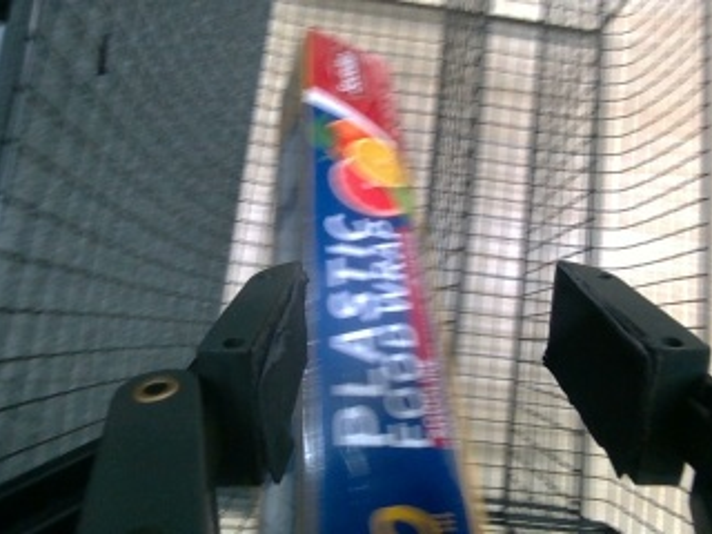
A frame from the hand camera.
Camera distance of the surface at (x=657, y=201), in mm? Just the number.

349

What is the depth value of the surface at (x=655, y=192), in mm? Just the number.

349

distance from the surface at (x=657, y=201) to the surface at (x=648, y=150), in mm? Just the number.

40

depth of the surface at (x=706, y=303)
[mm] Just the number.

221

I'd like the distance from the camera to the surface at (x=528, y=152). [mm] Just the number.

354

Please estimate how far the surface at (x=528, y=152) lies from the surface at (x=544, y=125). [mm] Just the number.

25

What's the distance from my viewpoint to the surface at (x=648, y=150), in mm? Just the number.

354

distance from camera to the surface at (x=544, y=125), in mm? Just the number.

356

